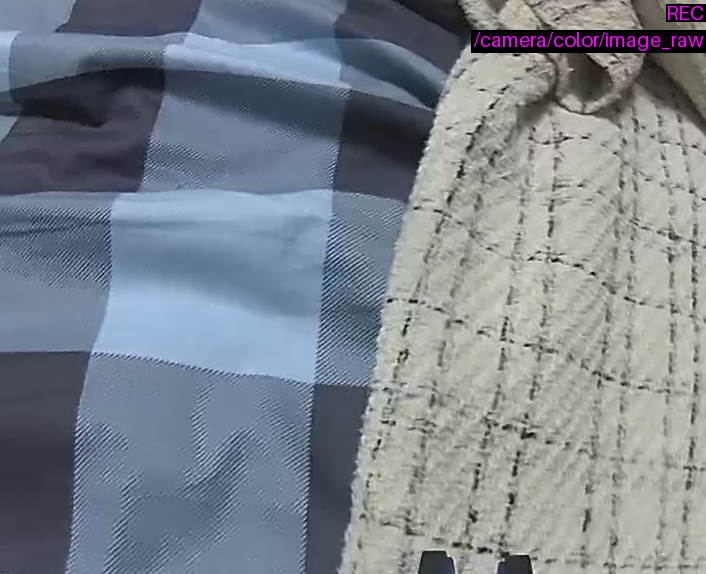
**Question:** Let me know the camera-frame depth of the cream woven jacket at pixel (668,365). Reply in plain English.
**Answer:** 8.7 inches or so.

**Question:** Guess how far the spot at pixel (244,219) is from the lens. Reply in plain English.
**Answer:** 8.9 inches.

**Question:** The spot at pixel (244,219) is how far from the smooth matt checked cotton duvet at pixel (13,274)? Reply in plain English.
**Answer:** Estimated: 3.6 inches.

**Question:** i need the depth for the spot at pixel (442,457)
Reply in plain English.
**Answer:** About 7.1 inches from the camera.

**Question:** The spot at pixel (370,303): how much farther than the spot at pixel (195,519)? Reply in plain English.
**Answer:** Roughly 1.7 inches farther from the camera.

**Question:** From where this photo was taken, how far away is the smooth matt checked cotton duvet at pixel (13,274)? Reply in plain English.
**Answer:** Around 8.3 inches.

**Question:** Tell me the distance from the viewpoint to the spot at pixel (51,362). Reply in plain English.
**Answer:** That's 7.8 inches.

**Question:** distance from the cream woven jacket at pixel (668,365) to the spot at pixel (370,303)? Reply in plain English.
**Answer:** Straight line: 4.7 inches.

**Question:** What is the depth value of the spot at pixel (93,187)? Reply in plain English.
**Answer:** 9.3 inches from the camera.

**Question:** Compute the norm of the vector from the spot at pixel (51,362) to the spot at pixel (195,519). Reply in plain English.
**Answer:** My estimate is 2.9 inches.

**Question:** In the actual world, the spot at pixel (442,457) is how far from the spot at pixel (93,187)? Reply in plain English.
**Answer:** Close to 6.8 inches.

